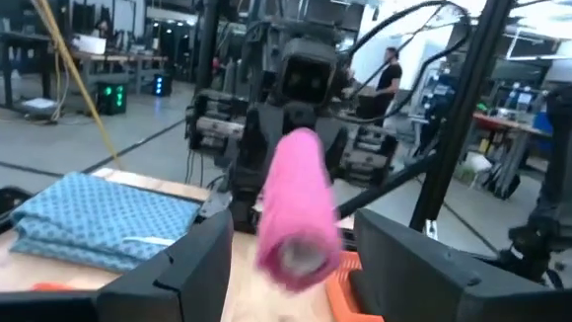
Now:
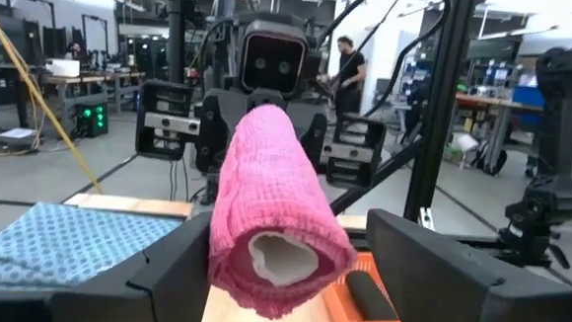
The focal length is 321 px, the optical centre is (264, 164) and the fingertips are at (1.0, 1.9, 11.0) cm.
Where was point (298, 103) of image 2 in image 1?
[326, 117]
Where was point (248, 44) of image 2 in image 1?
[286, 63]
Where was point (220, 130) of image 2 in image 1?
[259, 139]
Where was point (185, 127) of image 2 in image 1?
[230, 131]
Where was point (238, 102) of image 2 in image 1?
[275, 114]
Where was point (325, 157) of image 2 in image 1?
[344, 162]
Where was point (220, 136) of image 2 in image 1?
[259, 143]
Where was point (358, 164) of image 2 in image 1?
[372, 168]
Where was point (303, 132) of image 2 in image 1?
[328, 146]
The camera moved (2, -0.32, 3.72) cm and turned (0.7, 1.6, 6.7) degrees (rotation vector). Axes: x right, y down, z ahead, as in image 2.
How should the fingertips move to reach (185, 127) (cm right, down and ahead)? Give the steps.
Match in image 1: (230, 131)
Lens distortion: small
Corrected for the turn = (230, 131) rotated by (-0.7, -1.6, -6.7) degrees = (218, 140)
Parallax in x = 218 − 185 = 33 px
Pixels from centre = 218 − 264 = -46 px
Depth = (focal length × move right − pixels from centre × move ahead) / parallax = (321 × 2 − (-46) × 3.72) / 33 = (642 − (-171.12)) / 33 = 813.12 / 33 = 24.6 cm
Right of the camera = (x − centre x) × depth / focal length = (185 − 264) × 24.6 / 321 = -6.1 cm
Down from the camera = (y − centre y) × depth / focal length = (127 − 164) × 24.6 / 321 = -2.8 cm
From the fingertips = (right, down, depth) − fingertips = (-6.1, -2.8, 24.6) − (1.0, 1.9, 11.0) = (-7.1, -4.7, 13.6) cm
Between the fingers? no
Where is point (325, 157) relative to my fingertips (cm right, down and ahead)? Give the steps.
Match in image 1: (344, 162)
Lens distortion: small
Corrected for the turn = (344, 162) rotated by (-0.7, -1.6, -6.7) degrees = (334, 157)
Parallax in x = 334 − 325 = 9 px, too small to triangulate
Depth ≈ 25.6 cm
Right of the camera = (x − centre x) × depth / focal length = (325 − 264) × 25.6 / 321 = 4.9 cm
Down from the camera = (y − centre y) × depth / focal length = (157 − 164) × 25.6 / 321 = -0.6 cm
From the fingertips = (right, down, depth) − fingertips = (4.9, -0.6, 25.6) − (1.0, 1.9, 11.0) = (3.9, -2.5, 14.6) cm
Between the fingers? no
